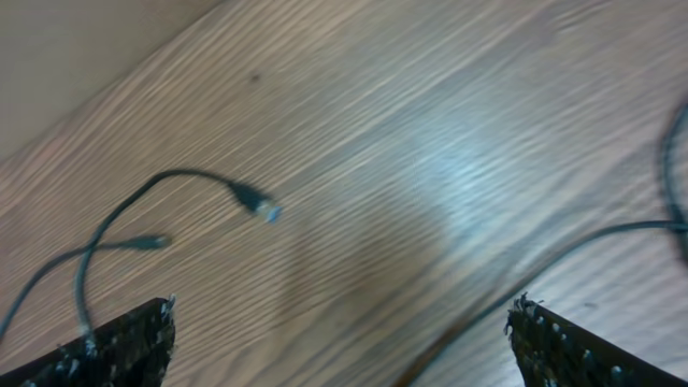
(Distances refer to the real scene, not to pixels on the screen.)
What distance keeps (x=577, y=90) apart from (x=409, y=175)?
0.397ft

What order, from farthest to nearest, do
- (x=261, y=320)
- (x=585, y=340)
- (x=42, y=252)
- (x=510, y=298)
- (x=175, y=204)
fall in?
1. (x=42, y=252)
2. (x=175, y=204)
3. (x=261, y=320)
4. (x=510, y=298)
5. (x=585, y=340)

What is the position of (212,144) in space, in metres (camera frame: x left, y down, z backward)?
(0.107, -0.040, -0.279)

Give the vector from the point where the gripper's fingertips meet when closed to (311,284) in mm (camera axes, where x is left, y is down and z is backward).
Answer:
(24, 31, -157)

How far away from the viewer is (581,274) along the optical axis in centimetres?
21.5

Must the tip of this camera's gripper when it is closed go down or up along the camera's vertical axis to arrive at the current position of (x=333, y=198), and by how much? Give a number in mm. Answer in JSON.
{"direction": "up", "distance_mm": 31}

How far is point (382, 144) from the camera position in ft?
0.817

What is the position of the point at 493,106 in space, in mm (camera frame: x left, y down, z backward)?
(-100, -59, -235)

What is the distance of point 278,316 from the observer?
0.837 feet

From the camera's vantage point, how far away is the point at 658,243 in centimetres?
20.7

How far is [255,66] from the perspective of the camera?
10.88 inches

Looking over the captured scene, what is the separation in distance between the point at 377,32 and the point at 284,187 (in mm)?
134

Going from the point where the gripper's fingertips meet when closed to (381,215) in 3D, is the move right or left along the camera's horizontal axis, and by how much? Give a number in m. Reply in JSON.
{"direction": "right", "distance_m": 0.026}

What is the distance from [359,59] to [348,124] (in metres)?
0.049

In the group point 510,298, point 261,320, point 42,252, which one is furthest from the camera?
point 42,252

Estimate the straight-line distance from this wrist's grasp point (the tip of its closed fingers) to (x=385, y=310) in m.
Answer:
0.154

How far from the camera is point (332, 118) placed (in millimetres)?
259

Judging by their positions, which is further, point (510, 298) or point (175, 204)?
point (175, 204)

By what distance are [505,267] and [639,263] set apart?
0.076 m

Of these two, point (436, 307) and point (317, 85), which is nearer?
point (436, 307)

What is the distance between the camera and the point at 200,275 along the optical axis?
0.891ft

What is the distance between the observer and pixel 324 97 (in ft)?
0.859

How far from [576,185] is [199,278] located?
0.904 feet

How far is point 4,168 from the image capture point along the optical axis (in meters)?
0.325

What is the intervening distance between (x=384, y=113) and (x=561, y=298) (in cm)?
16.7

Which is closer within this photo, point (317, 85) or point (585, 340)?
point (585, 340)

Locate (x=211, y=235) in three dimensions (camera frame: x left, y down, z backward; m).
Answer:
(0.105, 0.032, -0.272)
